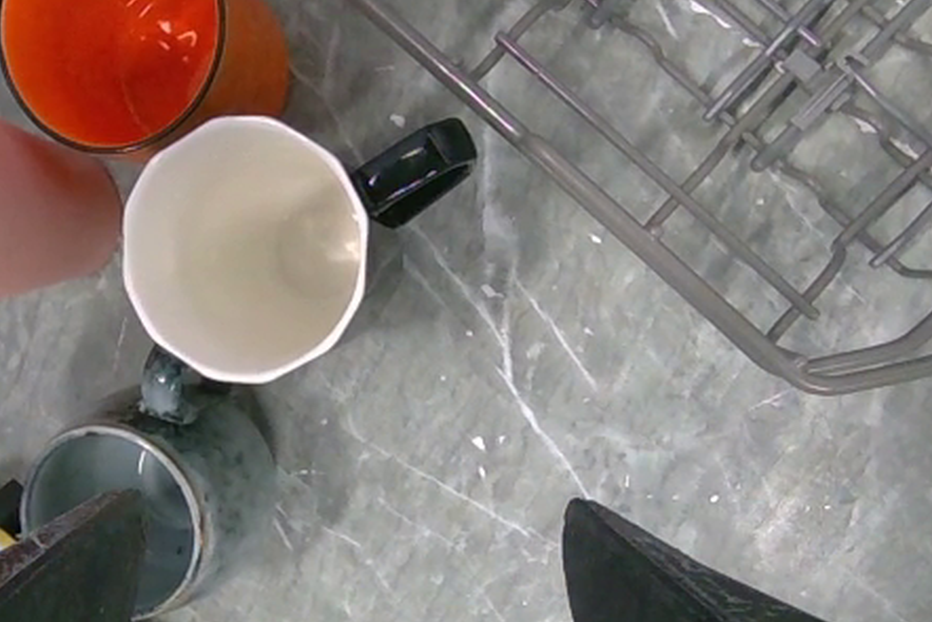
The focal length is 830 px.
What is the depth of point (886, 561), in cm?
33.9
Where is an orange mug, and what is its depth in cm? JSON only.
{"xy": [123, 32], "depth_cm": 35.2}
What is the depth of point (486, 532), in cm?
37.7
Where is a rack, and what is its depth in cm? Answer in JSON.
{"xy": [905, 270], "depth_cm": 31.8}
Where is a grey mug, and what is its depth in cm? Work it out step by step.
Pixel: (171, 439)
Edges: (83, 424), (241, 551)
Apparent size = √((241 - 83)² + (551 - 424)²) = 203 px
Physical size ≈ 7.9 cm
Distance from the camera = focal length × physical size / apparent size = 830 × 7.9 / 203 = 32.3 cm
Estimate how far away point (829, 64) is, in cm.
31.1
